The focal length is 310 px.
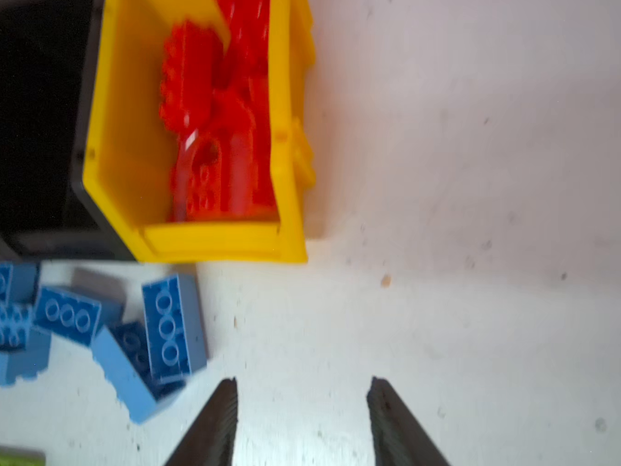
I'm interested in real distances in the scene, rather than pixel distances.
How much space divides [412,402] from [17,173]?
325 mm

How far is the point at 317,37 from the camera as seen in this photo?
23.6cm

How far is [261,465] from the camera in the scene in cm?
20.9

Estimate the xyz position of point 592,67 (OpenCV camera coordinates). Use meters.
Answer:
(0.173, -0.096, 0.193)

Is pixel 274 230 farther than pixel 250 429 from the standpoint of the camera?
No

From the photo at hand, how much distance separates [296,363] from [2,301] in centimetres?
25.3

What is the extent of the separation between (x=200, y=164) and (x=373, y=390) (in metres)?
0.176

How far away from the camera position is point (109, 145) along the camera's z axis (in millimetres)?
176

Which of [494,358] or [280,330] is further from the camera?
[280,330]

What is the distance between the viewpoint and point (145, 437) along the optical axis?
229 mm

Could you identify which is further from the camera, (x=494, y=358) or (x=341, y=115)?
(x=341, y=115)

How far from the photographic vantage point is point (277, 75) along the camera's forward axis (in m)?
0.153

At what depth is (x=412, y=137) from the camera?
211 mm

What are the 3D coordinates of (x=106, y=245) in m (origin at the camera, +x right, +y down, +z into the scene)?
(-0.141, 0.007, 0.208)

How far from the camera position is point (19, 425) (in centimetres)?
25.7

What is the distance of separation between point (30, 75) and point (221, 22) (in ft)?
0.544

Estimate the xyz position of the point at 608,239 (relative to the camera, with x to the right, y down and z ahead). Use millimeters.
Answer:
(168, 3, 181)

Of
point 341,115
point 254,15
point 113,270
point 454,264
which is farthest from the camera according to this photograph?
point 113,270

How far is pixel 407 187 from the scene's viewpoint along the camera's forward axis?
208 millimetres

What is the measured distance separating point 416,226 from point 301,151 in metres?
0.093

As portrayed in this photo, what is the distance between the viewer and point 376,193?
0.212 m

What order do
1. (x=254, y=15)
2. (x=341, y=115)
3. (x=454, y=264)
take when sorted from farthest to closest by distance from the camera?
(x=341, y=115) → (x=454, y=264) → (x=254, y=15)

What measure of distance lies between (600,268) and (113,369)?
30.4 centimetres
